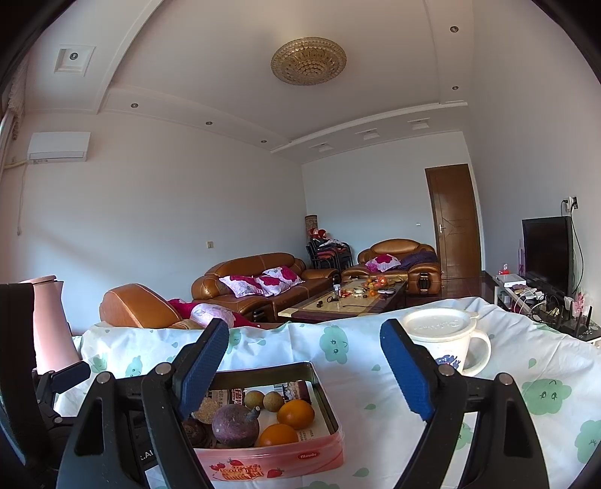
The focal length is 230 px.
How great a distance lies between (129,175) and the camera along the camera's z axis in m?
1.947

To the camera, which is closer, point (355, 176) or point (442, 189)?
point (442, 189)

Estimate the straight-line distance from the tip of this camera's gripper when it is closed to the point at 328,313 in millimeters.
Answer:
1548

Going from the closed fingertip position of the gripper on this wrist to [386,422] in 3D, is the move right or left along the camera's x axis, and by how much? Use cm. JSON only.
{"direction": "right", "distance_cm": 9.0}

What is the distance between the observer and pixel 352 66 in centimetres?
190.4

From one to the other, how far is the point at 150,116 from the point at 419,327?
3.409m

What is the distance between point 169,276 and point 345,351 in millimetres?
2628

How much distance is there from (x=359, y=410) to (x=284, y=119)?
367.6 cm

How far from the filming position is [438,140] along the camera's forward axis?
11.384 feet

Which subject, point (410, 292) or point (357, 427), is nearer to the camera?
point (357, 427)

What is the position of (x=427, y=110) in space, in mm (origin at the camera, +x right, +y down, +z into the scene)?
(1973, -2351, 2710)

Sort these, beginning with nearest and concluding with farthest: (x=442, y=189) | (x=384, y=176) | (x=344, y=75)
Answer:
(x=344, y=75)
(x=442, y=189)
(x=384, y=176)

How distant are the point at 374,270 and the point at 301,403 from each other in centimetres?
343.6

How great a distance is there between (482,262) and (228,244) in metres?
4.402

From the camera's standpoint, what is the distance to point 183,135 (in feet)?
8.346

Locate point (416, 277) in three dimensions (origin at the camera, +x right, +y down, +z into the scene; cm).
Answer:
(159.1, 25.7, 298.3)

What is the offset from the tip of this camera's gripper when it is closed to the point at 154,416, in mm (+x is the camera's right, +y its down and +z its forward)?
(-47, 12, -82)

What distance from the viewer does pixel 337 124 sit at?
133.82 inches

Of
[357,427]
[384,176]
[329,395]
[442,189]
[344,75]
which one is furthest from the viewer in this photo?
[384,176]

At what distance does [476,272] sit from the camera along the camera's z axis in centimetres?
341.4

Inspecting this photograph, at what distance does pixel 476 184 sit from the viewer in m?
3.232

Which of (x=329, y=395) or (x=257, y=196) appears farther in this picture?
(x=257, y=196)

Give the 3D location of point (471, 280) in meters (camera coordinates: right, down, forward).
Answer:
(2.988, 0.383, 3.296)

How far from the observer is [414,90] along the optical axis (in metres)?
2.314

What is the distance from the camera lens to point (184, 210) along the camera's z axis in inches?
103.03

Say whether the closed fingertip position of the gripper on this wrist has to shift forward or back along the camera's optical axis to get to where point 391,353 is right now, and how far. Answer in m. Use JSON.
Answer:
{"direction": "back", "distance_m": 0.032}

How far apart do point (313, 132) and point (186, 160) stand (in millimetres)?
2224
